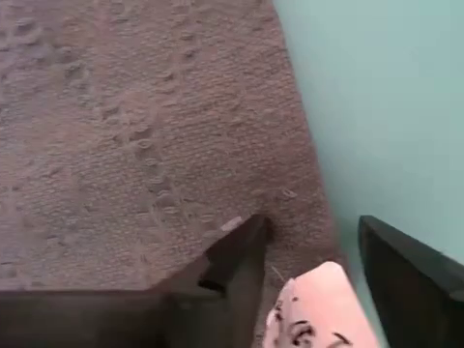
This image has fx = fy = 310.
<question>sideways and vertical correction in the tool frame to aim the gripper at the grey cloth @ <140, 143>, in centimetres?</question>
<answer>left 6.6 centimetres, then up 2.4 centimetres</answer>
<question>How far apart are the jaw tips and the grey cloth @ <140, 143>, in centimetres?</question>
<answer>7.5 centimetres</answer>
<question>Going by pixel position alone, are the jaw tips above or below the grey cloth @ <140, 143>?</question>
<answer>below</answer>
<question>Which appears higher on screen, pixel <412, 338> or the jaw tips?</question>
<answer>the jaw tips</answer>
